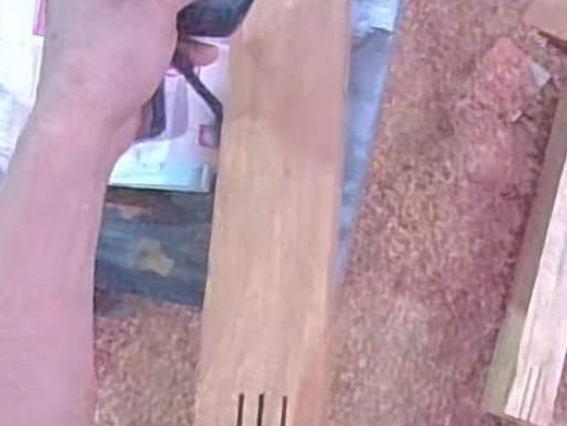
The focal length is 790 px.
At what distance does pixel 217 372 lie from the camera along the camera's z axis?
0.50m

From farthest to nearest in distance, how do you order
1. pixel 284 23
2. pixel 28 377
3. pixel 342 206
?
1. pixel 342 206
2. pixel 284 23
3. pixel 28 377

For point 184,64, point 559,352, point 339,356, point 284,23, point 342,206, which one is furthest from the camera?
point 339,356

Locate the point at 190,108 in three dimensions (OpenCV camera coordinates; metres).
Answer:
(-0.066, -0.076, 0.578)

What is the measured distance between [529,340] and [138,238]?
0.72m

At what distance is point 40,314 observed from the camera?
0.37 metres

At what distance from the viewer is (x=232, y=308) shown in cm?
50.7

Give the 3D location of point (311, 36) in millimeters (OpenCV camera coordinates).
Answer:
(19, -119, 525)

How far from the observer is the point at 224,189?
516 mm

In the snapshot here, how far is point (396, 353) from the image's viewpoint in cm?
123.0

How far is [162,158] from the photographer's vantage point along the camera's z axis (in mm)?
579

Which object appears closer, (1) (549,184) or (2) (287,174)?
(2) (287,174)

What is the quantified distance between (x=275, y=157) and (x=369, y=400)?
0.81 meters

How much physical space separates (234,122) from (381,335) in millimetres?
781

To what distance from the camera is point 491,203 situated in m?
1.22

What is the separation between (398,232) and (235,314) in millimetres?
763

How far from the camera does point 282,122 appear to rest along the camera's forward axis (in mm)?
517

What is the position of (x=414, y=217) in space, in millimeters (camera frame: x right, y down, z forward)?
(208, 7, 1237)

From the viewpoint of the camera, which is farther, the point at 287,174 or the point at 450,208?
the point at 450,208

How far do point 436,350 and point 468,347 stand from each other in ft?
0.16

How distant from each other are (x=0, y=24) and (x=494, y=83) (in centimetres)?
87.8

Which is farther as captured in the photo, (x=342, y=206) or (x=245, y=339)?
(x=342, y=206)

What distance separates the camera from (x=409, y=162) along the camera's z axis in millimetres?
1265
